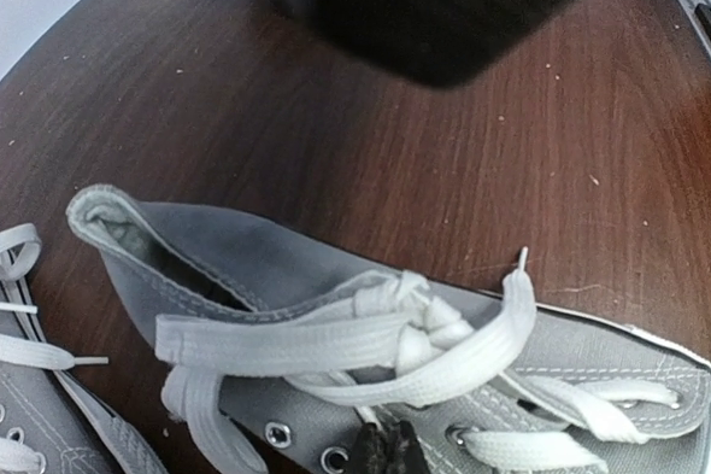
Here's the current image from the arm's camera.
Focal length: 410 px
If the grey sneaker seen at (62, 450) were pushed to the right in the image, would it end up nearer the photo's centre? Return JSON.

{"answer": "yes"}

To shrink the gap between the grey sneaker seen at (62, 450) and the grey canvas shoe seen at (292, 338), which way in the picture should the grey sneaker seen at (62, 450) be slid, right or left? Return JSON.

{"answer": "right"}

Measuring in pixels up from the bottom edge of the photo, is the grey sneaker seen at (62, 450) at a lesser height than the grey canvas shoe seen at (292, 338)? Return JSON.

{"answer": "yes"}

